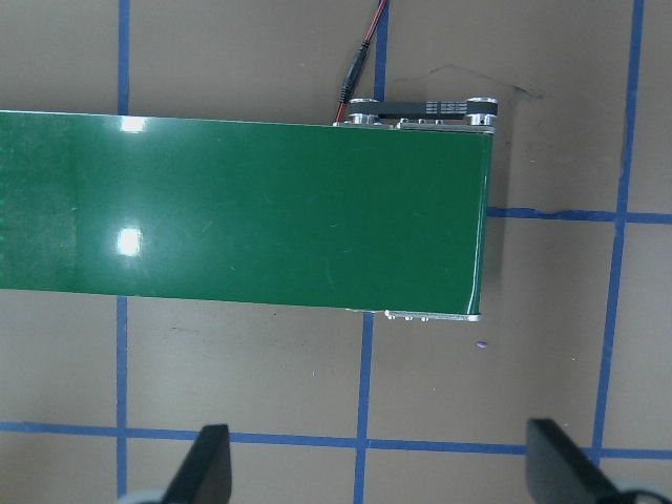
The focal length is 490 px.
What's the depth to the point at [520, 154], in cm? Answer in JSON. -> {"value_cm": 46.2}
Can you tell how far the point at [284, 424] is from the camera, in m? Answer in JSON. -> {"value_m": 0.491}
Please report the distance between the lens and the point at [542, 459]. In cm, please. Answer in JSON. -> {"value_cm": 13.3}
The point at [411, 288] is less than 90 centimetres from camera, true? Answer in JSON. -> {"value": true}
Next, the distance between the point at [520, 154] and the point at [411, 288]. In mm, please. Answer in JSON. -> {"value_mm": 176}
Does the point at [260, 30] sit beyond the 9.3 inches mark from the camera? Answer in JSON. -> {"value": true}
